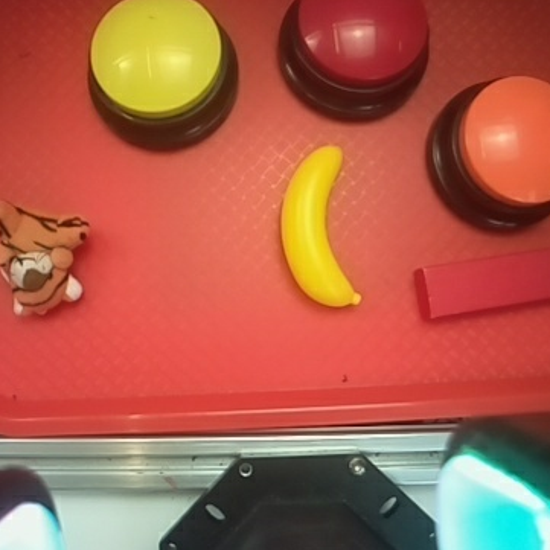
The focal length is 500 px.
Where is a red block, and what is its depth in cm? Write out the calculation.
Position in the image: (497, 281)
Edge pixels: (494, 256), (502, 309)
Apparent size = sqrt((502 - 494)^2 + (309 - 256)^2) = 54 px
Physical size ≈ 3.1 cm
Depth = focal length * physical size / apparent size = 500 * 3.1 / 54 = 28.7 cm
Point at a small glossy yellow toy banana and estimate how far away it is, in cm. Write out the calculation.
Position in the image: (316, 229)
Edge pixels: (306, 157), (325, 305)
Apparent size = sqrt((325 - 306)^2 + (305 - 157)^2) = 149 px
Physical size ≈ 8.7 cm
Depth = focal length * physical size / apparent size = 500 * 8.7 / 149 = 29.2 cm
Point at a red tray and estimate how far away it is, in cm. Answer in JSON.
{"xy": [250, 381], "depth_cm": 30.2}
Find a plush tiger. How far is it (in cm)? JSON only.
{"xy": [34, 252], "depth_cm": 27.8}
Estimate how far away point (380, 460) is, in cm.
29.6
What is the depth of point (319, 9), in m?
0.27
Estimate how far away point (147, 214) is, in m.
0.30
